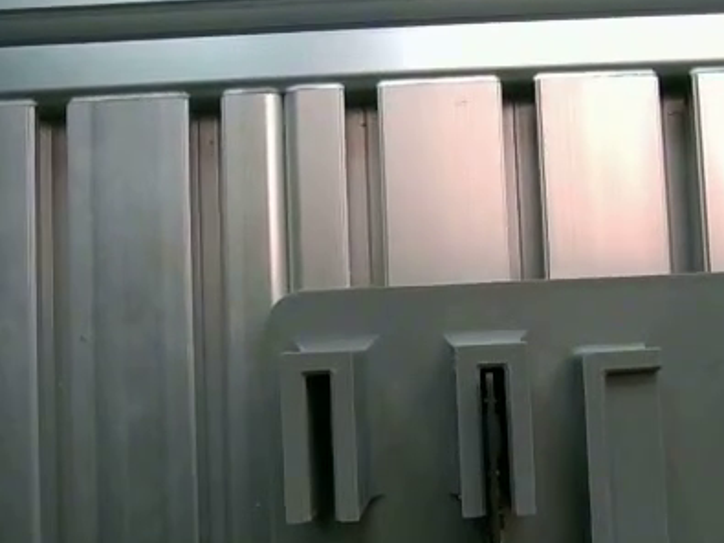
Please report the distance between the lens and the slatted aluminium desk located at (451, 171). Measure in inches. 7.1 inches
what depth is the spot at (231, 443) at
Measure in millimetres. 179 millimetres
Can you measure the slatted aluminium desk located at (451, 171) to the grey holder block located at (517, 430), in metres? 0.067 metres
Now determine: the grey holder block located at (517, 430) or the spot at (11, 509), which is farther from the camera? The spot at (11, 509)
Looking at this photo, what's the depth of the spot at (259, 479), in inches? 7.0 inches
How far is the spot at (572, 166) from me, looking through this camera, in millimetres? 178 millimetres
